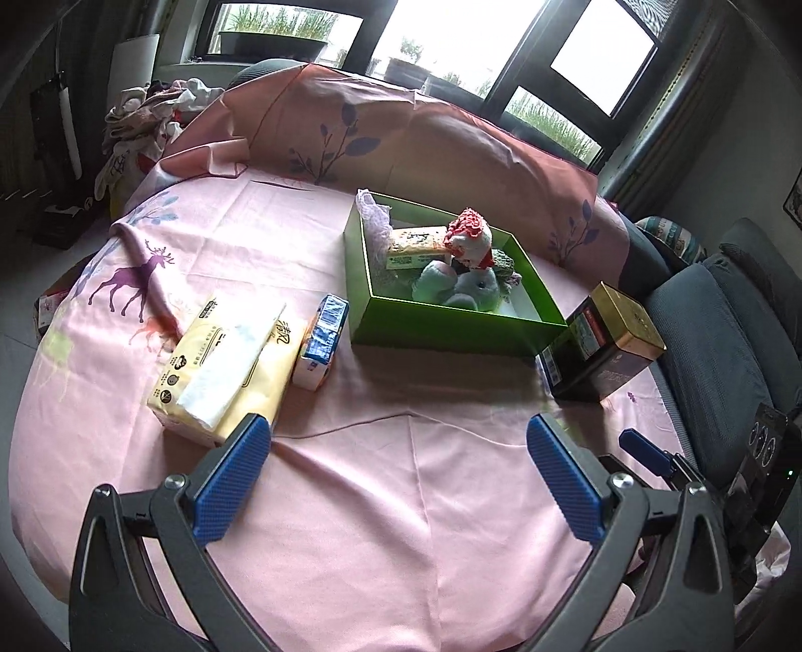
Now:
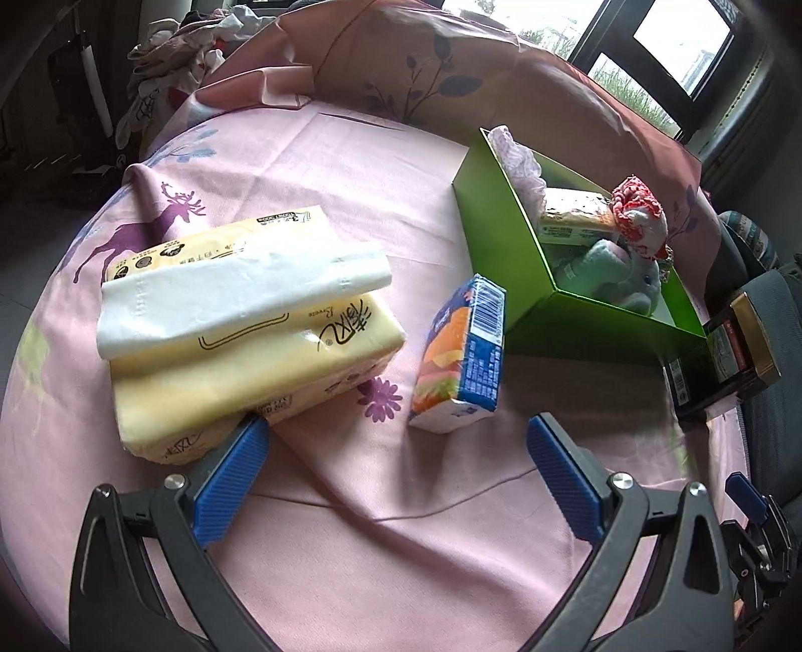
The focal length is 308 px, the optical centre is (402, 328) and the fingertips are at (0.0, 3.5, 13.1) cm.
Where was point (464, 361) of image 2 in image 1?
[310, 339]
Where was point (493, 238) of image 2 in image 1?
[355, 271]
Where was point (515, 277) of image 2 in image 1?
[359, 294]
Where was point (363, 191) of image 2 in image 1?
[276, 245]
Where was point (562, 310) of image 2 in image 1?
[384, 310]
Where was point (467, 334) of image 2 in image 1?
[315, 325]
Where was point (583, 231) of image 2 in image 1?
[421, 257]
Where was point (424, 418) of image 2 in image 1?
[297, 376]
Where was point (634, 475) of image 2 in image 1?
[490, 436]
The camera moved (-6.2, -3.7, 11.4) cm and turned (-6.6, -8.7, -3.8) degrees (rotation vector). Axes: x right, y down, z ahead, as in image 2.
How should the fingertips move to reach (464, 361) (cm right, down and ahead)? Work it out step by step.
In image 1: (310, 339)
Lens distortion: small
Corrected for the turn = (310, 339) rotated by (6.6, 8.7, 3.8) degrees = (360, 299)
Parallax in x = 360 - 464 = -104 px
Pixels from centre = 360 - 402 = -42 px
Depth = (focal length × move right - pixels from centre × move ahead) / parallax = (308 × (-6.2) - (-42) × 11.4) / (-104) = (-1909.6 - (-478.8)) / (-104) = -1430.8 / (-104) = 13.8 cm
Right of the camera = (x - centre x) × depth / focal length = (464 - 402) × 13.8 / 308 = 2.8 cm
Down from the camera = (y - centre y) × depth / focal length = (361 - 328) × 13.8 / 308 = 1.5 cm
Offset = (right, down, depth) - fingertips = (2.8, 1.5, 13.8) - (0.0, 3.5, 13.1) = (2.8, -2.0, 0.7) cm
If I closed now, would that point be between the fingertips? maybe
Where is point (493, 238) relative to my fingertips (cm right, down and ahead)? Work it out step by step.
In image 1: (355, 271)
Lens distortion: too large to triangulate
Depth by eye ≈ 20.8 cm
Right of the camera ≈ 6.5 cm
Down from the camera ≈ -6.4 cm
Offset = (right, down, depth) - fingertips = (6.5, -6.4, 20.8) - (0.0, 3.5, 13.1) = (6.5, -9.9, 7.7) cm
If I closed now, would that point be between the fingertips? no
